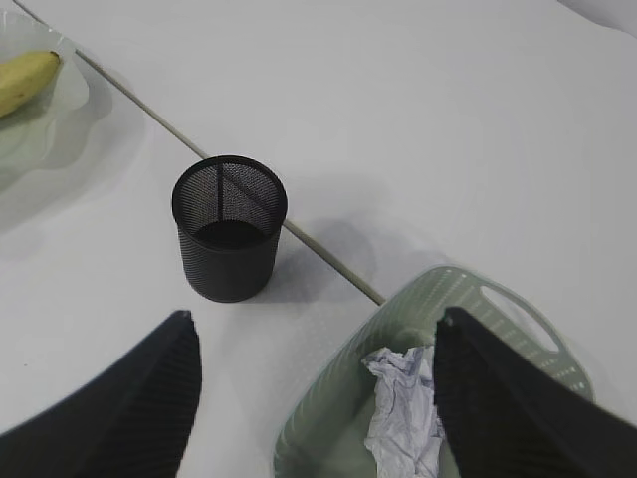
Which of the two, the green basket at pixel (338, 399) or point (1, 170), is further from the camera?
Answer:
Point (1, 170)
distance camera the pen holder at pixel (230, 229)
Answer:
Around 44.3 centimeters
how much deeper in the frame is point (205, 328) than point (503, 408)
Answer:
Around 32.5 centimeters
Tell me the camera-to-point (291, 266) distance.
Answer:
Around 44.6 centimeters
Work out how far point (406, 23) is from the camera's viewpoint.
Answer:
Around 65.8 centimeters
